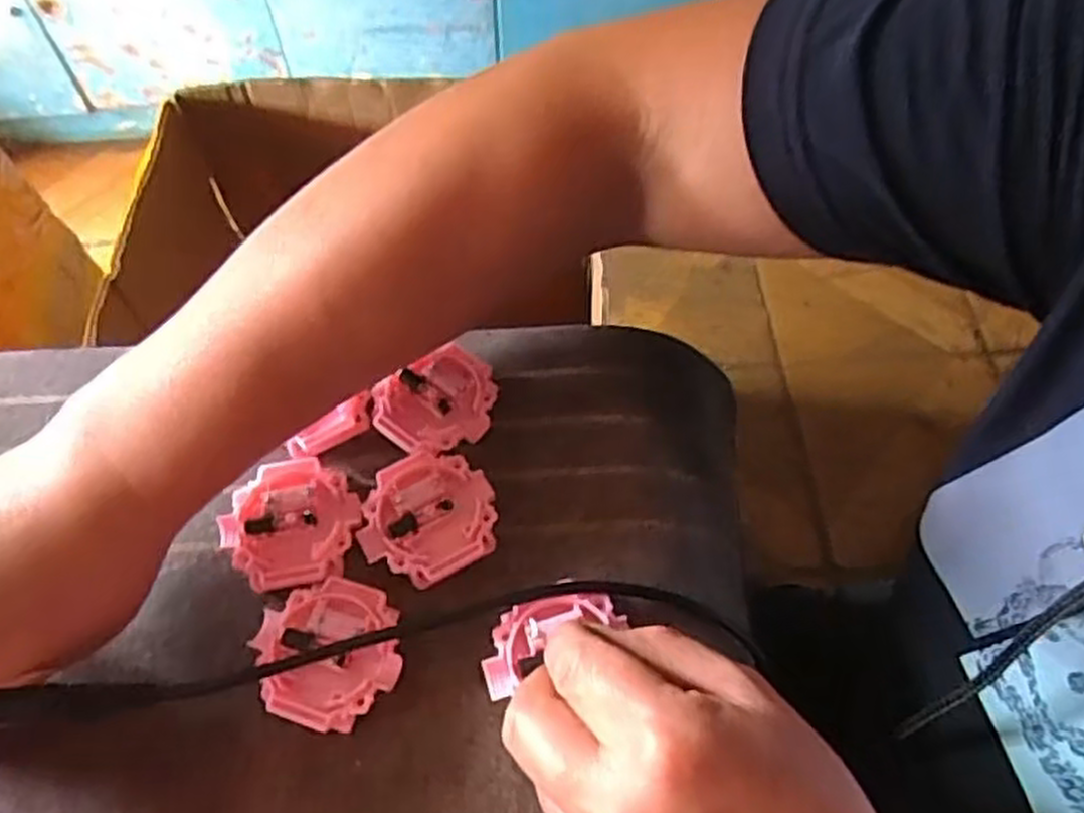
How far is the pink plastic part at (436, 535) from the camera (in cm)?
32.6
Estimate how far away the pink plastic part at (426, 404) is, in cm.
35.1
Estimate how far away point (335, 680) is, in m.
0.29
